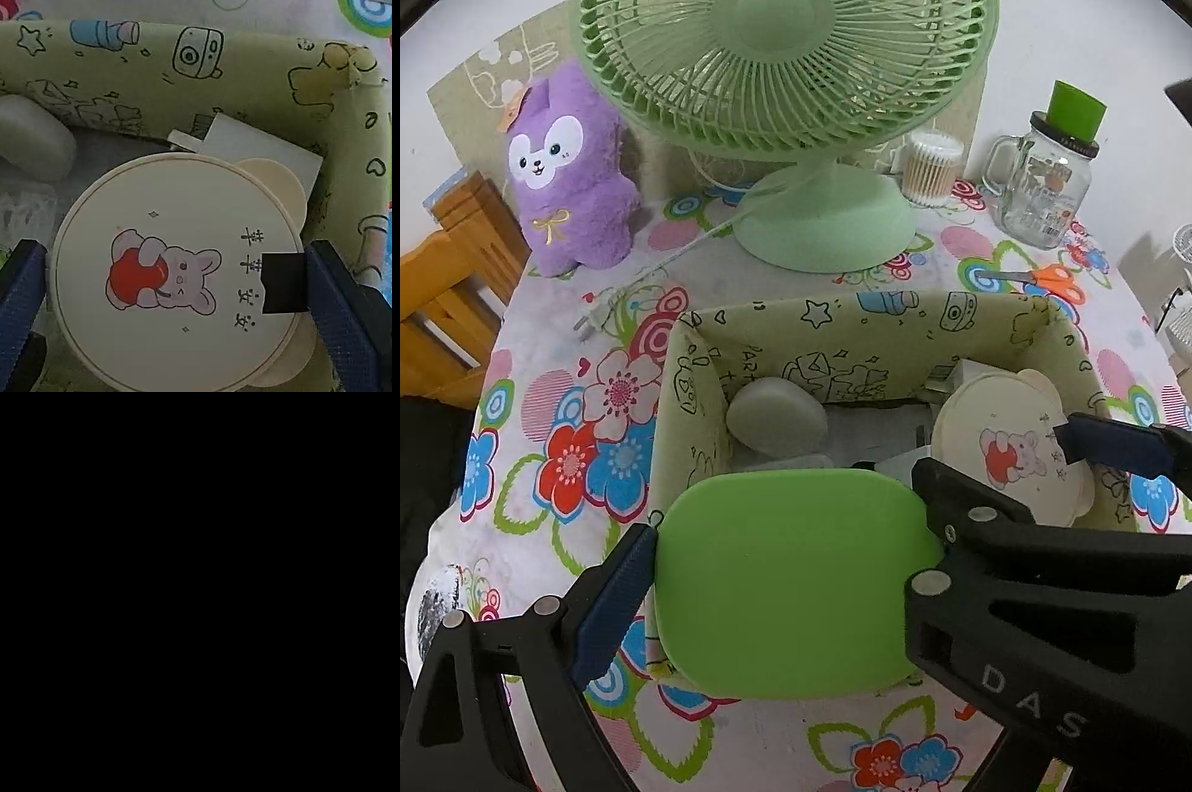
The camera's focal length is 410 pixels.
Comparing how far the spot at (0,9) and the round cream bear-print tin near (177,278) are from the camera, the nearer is the round cream bear-print tin near (177,278).
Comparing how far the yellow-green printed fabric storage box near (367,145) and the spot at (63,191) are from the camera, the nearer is the yellow-green printed fabric storage box near (367,145).
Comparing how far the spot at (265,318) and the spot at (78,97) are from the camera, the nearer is the spot at (265,318).
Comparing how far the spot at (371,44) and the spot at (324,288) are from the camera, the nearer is the spot at (324,288).
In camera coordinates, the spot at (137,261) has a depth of 11.4 centimeters.
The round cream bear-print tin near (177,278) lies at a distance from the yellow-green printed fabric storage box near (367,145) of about 7.1 centimeters.
